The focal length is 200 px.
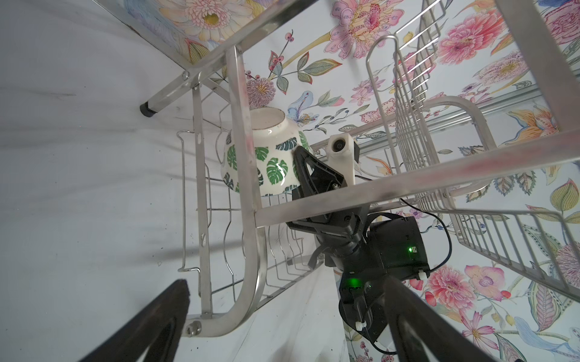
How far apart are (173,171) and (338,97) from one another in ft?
1.496

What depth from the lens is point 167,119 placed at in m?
0.285

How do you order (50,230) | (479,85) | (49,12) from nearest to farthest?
(50,230) → (49,12) → (479,85)

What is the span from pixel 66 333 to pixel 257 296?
153mm

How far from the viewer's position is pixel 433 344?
6.6cm

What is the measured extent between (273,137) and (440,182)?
0.147 meters

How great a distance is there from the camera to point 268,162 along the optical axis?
0.678ft

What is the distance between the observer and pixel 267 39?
0.378m

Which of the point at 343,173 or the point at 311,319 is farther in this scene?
the point at 311,319

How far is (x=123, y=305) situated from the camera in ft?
0.626

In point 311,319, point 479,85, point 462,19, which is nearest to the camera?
point 462,19

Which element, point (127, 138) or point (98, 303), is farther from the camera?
point (127, 138)

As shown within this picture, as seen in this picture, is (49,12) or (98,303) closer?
(98,303)

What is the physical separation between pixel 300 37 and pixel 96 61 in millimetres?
314

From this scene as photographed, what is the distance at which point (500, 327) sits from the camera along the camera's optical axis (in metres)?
0.556

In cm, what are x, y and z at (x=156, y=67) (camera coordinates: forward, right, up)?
(28.9, -18.6, 14.5)

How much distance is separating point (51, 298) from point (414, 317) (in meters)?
0.243

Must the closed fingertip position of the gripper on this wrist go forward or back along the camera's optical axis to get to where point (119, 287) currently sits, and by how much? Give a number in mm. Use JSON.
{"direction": "forward", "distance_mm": 97}

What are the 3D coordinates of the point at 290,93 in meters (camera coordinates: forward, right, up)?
(0.518, 0.008, 0.196)

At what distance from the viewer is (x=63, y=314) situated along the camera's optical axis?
15.8cm

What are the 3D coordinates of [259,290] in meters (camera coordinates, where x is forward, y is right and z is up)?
(0.145, -0.019, -0.076)

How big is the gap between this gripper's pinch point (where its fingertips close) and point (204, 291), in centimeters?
11.5

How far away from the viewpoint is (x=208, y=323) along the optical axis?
15.6cm

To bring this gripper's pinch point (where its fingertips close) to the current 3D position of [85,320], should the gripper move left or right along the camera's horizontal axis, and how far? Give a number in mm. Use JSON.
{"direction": "left", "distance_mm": 165}

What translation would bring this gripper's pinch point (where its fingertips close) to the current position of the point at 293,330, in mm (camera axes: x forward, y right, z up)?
(324, 15, -246)

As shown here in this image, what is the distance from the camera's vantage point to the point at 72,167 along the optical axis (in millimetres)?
184

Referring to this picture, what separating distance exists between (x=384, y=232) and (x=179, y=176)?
11.17 inches
